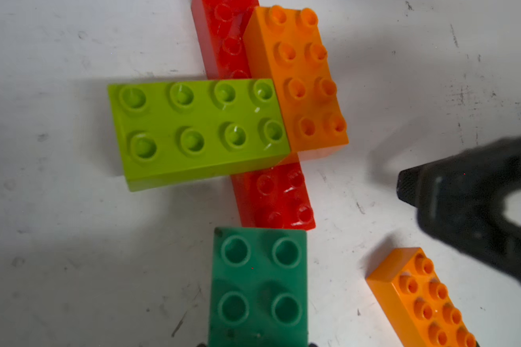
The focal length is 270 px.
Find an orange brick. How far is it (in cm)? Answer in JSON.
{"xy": [410, 292], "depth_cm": 14.4}
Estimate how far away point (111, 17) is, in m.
0.130
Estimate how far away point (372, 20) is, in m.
0.201
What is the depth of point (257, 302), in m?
0.081
